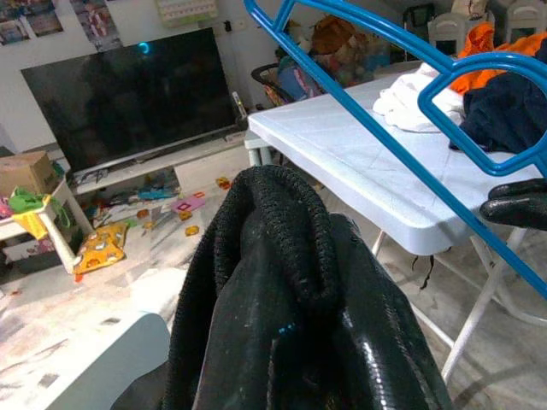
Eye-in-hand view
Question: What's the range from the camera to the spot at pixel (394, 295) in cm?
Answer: 6.9

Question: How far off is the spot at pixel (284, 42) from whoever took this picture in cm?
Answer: 31.3

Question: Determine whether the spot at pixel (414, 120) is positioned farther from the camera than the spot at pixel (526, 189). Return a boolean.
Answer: True

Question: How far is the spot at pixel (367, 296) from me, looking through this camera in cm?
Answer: 6.4

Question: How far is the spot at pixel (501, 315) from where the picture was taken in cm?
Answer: 108.6

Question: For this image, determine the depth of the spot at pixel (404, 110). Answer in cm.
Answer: 66.8

